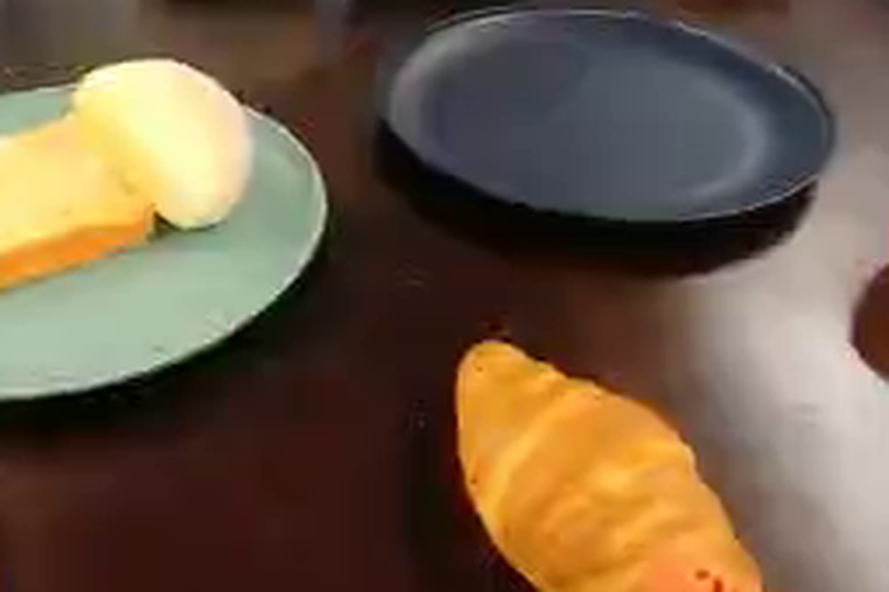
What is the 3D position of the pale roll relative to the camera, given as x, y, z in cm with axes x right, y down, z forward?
(-7.1, -12.4, 38.9)
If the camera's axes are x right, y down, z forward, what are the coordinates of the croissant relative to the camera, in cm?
(8.0, 2.6, 26.0)
